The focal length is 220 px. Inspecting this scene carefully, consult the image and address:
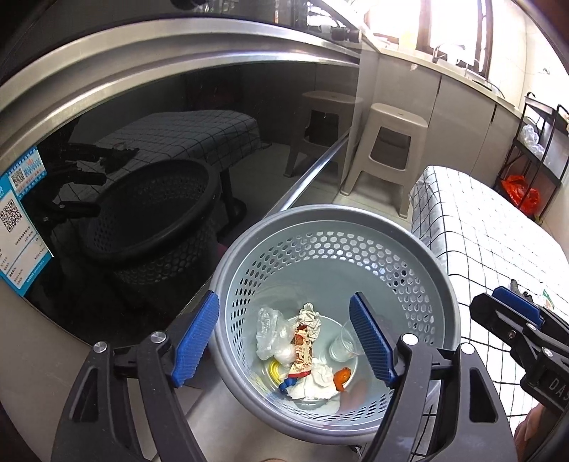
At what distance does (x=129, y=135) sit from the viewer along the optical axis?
60.7 centimetres

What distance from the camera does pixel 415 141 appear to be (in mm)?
741

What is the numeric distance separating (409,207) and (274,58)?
0.992 meters

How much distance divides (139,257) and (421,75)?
1.329 meters

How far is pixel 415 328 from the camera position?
0.744ft

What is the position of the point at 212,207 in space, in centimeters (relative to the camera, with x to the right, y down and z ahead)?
(-9.6, -4.1, 27.9)

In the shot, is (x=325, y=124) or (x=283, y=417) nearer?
(x=283, y=417)

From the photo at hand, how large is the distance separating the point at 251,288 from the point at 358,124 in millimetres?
844

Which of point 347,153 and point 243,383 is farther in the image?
point 347,153

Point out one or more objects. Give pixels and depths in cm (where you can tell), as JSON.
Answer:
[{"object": "orange scrap", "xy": [342, 377], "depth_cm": 32.7}, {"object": "snack wrapper", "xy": [302, 355], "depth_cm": 32.5}, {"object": "orange bag", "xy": [521, 194]}, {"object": "beige stool", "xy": [391, 149], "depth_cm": 82.3}, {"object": "grey perforated waste basket", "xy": [331, 227], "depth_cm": 28.8}, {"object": "clear plastic bag", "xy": [270, 331]}]

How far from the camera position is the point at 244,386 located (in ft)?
0.420

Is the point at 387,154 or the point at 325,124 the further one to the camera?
the point at 387,154

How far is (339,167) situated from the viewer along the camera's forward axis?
0.778 meters

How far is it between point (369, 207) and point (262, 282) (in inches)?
34.16

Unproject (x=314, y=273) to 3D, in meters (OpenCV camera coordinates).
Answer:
(0.046, 0.057, 0.340)

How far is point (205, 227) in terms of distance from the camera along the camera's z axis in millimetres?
277

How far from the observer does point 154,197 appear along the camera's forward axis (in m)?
0.376

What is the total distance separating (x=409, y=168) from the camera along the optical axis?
2.707ft
